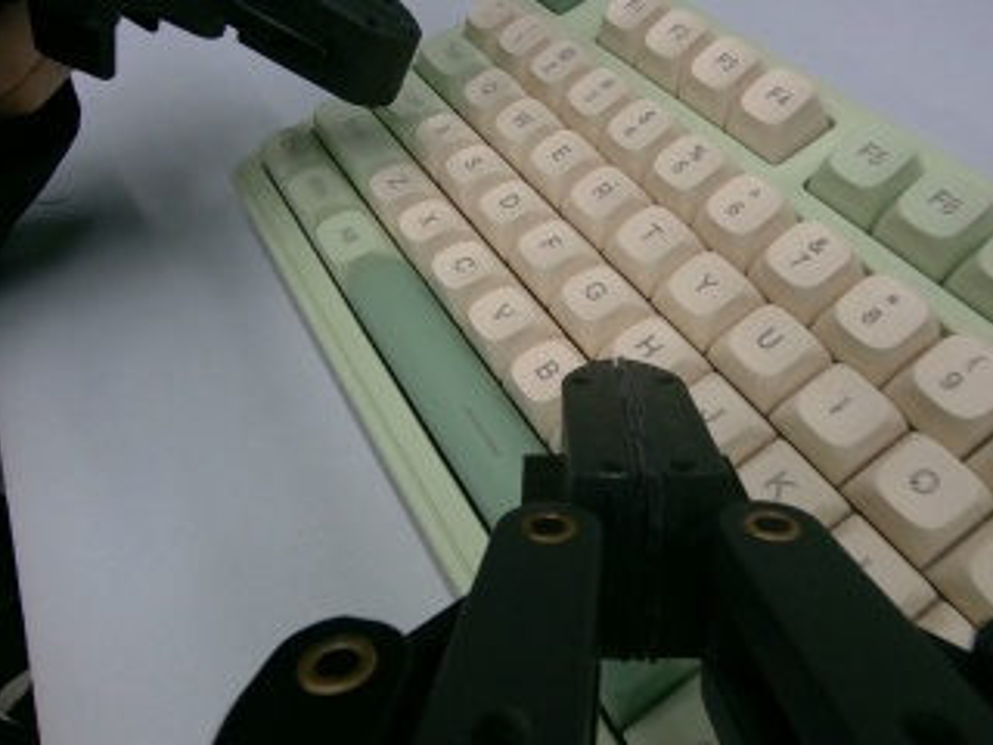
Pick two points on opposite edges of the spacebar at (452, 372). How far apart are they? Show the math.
Physical span ≈ 1.8 cm
Endpoints: (410, 401), (477, 356)
Span in pixels = √((477 - 410)² + (401 - 356)²) = 81 px
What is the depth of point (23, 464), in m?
0.189
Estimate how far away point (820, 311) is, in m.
0.136
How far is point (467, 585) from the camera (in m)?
0.125
